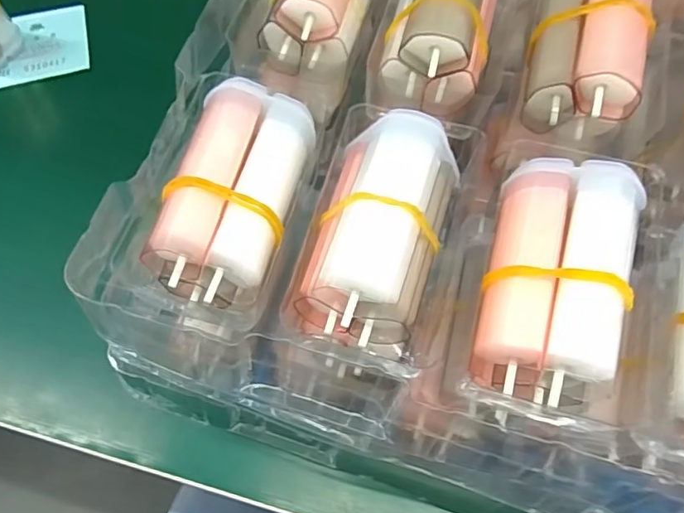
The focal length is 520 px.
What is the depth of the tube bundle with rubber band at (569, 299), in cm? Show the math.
Endpoints: (586, 160), (550, 409)
True span ≈ 7.0 cm
Span in pixels = sqrt((586 - 550)^2 + (409 - 160)^2) = 252 px
Distance = focal length * true span / span in pixels = 520 * 7.0 / 252 = 14.4 cm
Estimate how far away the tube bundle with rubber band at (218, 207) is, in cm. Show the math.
Endpoints: (274, 95), (188, 300)
True span ≈ 6.9 cm
Span in pixels = sqrt((274 - 188)^2 + (300 - 95)^2) = 222 px
Distance = focal length * true span / span in pixels = 520 * 6.9 / 222 = 16.2 cm
